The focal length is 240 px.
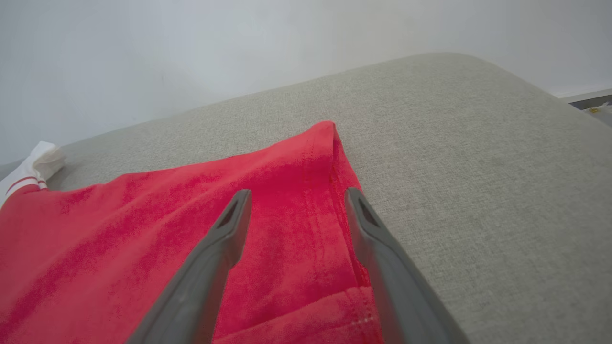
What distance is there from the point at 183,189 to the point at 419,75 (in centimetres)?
26.1

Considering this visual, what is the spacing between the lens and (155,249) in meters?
0.135

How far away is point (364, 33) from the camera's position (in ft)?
1.443

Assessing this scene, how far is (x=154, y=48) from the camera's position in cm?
43.8

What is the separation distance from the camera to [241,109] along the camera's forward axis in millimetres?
279

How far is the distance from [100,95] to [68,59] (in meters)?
0.087

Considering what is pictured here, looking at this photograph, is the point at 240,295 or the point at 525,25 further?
the point at 525,25

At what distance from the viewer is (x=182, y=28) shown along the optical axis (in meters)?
0.416

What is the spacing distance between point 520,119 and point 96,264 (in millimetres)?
318

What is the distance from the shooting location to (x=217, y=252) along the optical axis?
0.075 meters

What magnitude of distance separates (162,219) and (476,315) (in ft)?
0.573

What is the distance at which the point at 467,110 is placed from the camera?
0.656ft

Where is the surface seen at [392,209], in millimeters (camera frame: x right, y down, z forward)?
(52, 24, 142)

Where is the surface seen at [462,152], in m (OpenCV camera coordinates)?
(0.111, -0.013, 0.165)

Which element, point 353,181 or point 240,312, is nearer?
point 240,312

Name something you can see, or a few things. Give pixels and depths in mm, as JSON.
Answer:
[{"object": "pale wall", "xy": [191, 43], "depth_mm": 436}]

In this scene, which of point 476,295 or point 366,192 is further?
point 366,192

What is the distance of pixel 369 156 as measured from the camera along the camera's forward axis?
0.177 meters
